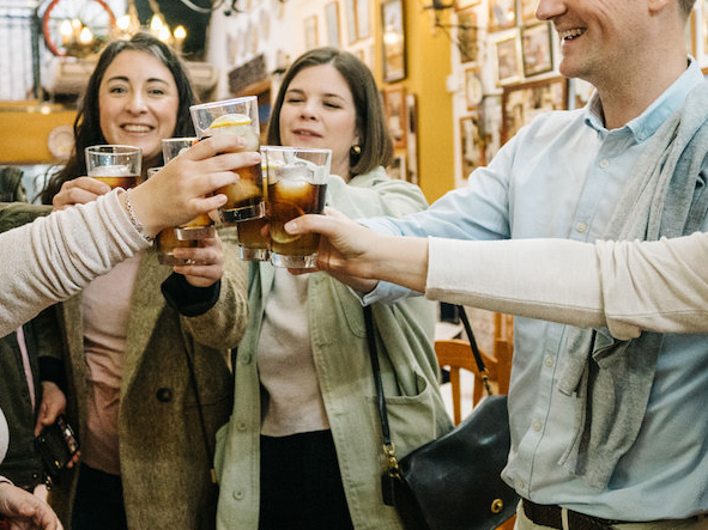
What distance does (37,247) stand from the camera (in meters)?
1.37

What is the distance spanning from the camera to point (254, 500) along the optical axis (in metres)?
1.99

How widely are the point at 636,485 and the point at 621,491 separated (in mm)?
26

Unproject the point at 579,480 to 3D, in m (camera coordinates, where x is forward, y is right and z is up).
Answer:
(1.56, 0.36, -0.35)

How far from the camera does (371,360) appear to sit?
6.53 ft

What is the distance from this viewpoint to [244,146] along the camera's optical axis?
1486mm

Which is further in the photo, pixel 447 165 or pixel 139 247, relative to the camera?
pixel 447 165

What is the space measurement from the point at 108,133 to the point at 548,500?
127cm

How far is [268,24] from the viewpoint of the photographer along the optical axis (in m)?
11.3

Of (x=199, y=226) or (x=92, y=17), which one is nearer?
(x=199, y=226)

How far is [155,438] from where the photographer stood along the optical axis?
2.05 m

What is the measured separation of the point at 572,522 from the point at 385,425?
0.49 metres

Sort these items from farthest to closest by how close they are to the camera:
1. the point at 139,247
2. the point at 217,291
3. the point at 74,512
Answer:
1. the point at 74,512
2. the point at 217,291
3. the point at 139,247

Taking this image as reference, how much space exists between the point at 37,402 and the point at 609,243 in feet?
4.38

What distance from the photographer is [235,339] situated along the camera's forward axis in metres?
1.96

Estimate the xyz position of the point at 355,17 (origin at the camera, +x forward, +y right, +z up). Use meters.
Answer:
(8.58, 0.01, 2.20)

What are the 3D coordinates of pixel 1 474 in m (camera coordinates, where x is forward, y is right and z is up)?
(2.10, -0.75, -0.44)

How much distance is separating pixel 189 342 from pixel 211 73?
1194 cm

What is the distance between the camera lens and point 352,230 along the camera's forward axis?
5.06 feet

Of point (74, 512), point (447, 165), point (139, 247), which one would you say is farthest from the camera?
point (447, 165)

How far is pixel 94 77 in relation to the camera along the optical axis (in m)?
2.27

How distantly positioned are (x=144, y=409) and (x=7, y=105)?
34.7ft

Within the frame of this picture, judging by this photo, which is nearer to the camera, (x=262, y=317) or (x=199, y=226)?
(x=199, y=226)
